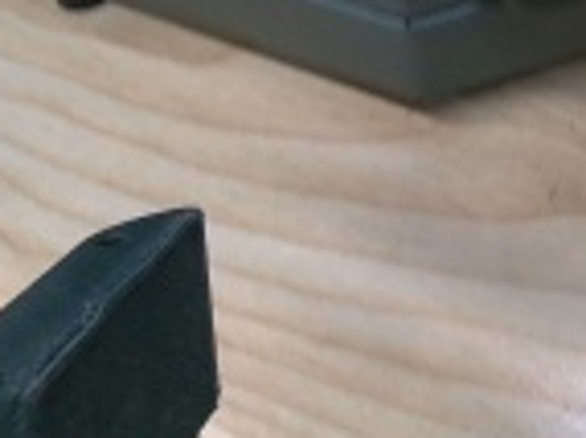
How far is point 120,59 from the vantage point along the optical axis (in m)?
0.17

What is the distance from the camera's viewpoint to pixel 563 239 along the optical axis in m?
0.12

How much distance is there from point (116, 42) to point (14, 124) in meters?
0.02

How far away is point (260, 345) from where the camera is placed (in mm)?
122

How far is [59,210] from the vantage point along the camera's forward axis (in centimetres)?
15.1

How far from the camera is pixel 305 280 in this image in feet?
0.42

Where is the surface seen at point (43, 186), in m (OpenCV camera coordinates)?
(-0.039, -0.005, 0.155)

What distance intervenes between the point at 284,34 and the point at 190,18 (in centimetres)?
2.4

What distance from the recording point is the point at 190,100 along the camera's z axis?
15.7 cm

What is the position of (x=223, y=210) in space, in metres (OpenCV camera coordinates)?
(-0.010, -0.001, 0.140)

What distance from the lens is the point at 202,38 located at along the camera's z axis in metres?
0.17

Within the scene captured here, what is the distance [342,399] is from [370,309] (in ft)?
0.04

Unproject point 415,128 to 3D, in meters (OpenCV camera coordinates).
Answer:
(0.019, -0.014, 0.138)

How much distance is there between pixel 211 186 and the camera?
0.14m

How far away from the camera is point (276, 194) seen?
139 millimetres
